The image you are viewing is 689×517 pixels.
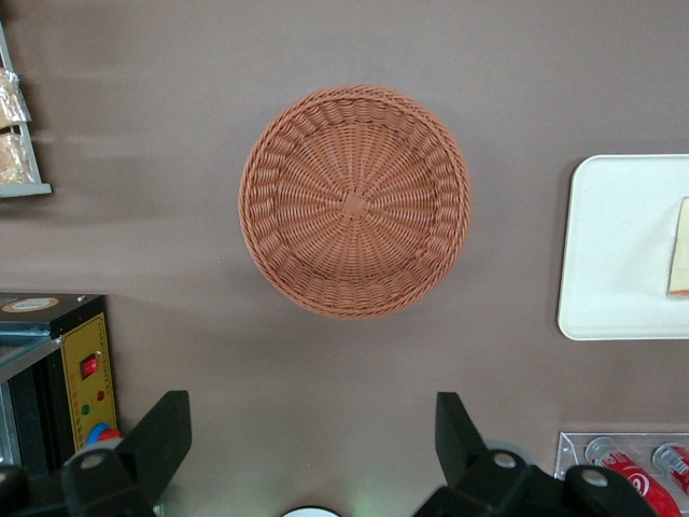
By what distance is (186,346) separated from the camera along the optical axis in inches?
24.79

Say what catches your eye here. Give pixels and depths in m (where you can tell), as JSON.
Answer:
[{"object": "sandwich", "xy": [680, 247]}, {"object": "empty basket", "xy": [356, 201], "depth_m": 0.572}]

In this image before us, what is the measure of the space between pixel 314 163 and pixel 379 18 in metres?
0.200

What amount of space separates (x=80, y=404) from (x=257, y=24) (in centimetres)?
54.9

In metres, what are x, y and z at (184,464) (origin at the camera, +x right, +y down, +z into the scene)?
(-0.264, 0.325, 0.673)

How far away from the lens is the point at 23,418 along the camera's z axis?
50.5 centimetres

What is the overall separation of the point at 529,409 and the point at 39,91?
2.745 feet

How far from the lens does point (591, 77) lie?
544mm

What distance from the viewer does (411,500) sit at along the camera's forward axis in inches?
26.99

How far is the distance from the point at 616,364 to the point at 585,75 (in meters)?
0.421

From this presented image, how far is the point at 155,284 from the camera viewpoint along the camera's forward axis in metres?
0.609

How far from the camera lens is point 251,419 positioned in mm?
656

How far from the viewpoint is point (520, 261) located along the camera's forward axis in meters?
0.598

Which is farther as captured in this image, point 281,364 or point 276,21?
point 281,364

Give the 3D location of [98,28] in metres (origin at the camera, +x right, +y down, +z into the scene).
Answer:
(-0.321, -0.304, 0.536)

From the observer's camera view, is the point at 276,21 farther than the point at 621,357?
No

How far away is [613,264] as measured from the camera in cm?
59.6

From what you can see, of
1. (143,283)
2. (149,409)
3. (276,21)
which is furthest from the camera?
(149,409)
